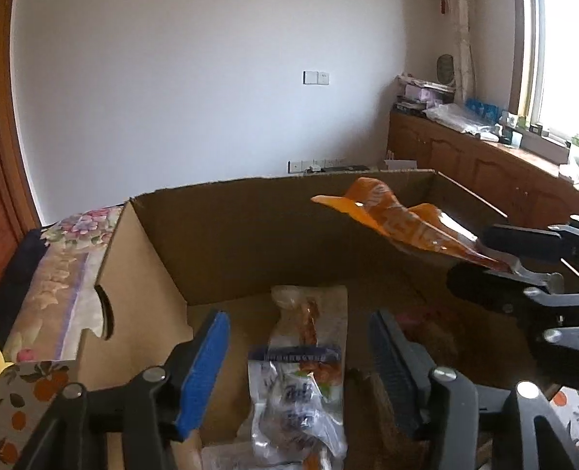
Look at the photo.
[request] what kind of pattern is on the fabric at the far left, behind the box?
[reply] it has a floral pattern with pinkish flowers on a pale background.
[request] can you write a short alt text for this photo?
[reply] a robot gripper reaches over an open cardboard box with plastic packets inside, in a room with pale walls.
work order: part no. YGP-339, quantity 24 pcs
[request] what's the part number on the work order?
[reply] the part number is YGP-339.
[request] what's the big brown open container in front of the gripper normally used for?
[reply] packing and storing things
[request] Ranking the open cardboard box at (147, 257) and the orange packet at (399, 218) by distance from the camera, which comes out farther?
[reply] open cardboard box
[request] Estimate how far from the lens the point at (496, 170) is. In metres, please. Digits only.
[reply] 1.19
